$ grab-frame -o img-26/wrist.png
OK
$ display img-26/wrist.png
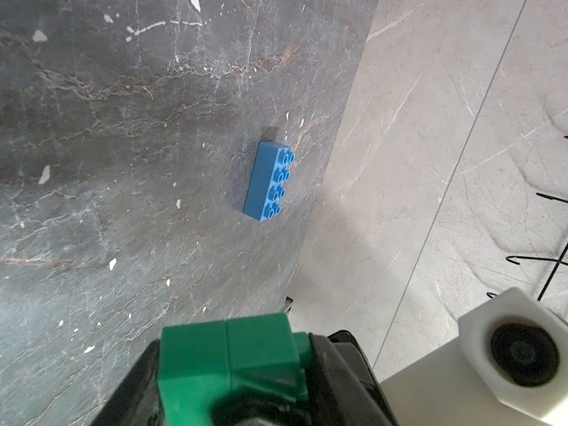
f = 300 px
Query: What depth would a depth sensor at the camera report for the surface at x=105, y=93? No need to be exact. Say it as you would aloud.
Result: One hundred nine millimetres
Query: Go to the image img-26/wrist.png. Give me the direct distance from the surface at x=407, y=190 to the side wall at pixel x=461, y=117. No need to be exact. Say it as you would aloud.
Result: One hundred twenty-six millimetres
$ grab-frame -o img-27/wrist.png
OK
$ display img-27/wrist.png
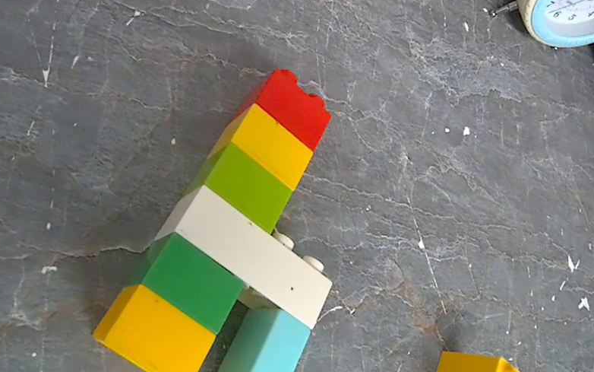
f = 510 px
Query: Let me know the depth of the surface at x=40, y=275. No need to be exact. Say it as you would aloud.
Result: One hundred eighty-seven millimetres
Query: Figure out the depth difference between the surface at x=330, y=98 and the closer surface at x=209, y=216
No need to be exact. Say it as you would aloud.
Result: Seventy-six millimetres
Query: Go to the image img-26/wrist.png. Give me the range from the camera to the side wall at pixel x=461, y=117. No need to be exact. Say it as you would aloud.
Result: Four hundred ninety-six millimetres
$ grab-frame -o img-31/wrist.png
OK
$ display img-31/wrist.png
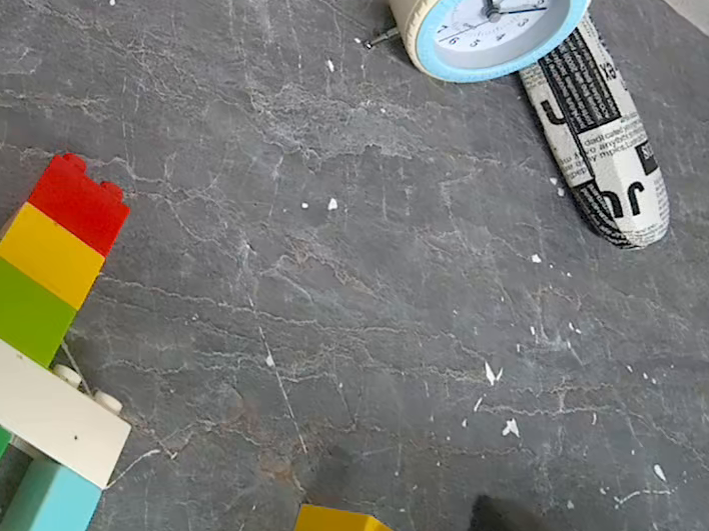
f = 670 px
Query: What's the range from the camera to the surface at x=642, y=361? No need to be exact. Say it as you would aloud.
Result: Four hundred fifty-three millimetres
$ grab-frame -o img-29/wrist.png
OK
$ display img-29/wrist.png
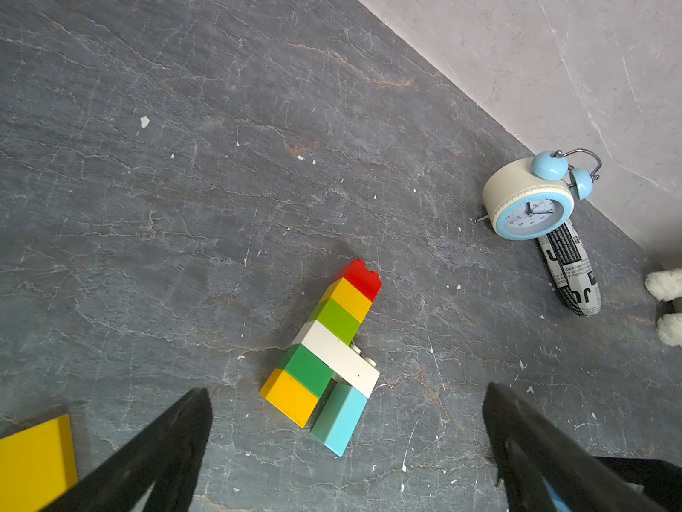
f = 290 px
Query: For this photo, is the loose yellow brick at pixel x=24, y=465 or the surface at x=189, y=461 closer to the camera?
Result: The surface at x=189, y=461
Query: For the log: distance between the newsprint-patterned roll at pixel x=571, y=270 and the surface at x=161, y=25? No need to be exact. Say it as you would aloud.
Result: Five hundred twenty-four millimetres
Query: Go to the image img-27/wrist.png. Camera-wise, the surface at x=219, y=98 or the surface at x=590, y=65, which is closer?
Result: The surface at x=219, y=98
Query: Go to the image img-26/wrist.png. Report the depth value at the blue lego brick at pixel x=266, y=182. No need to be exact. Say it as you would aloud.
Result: Two hundred fifty-five millimetres
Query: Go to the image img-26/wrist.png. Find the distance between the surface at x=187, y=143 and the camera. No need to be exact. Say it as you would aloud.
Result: One hundred sixty-seven millimetres
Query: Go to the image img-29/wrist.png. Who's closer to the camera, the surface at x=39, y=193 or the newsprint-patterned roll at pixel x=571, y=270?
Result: The surface at x=39, y=193
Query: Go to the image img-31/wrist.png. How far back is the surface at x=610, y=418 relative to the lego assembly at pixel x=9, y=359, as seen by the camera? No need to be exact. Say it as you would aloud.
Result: Two hundred thirty-eight millimetres
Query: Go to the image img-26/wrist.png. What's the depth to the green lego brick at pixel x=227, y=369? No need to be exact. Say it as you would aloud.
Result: Seventy-five millimetres
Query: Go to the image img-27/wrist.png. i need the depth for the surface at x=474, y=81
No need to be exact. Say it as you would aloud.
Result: Three hundred twenty millimetres
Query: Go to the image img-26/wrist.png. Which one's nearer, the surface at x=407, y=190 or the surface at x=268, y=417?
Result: The surface at x=268, y=417
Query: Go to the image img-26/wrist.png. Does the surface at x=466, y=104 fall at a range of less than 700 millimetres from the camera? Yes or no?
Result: Yes
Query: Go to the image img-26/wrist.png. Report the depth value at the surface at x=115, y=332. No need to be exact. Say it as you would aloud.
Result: One hundred sixty-eight millimetres
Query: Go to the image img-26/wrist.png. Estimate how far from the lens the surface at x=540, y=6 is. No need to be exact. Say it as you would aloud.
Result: Four hundred forty-six millimetres
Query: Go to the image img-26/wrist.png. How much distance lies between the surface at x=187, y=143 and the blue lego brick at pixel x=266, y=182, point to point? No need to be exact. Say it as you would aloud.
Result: Ninety-eight millimetres
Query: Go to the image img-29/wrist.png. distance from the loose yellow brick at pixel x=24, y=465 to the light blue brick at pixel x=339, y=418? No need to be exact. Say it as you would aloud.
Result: One hundred sixty-six millimetres
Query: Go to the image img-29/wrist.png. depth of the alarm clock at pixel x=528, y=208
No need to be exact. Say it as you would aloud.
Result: Three hundred twenty millimetres
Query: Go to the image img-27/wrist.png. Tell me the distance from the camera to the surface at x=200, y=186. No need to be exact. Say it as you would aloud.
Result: One hundred ninety-three millimetres
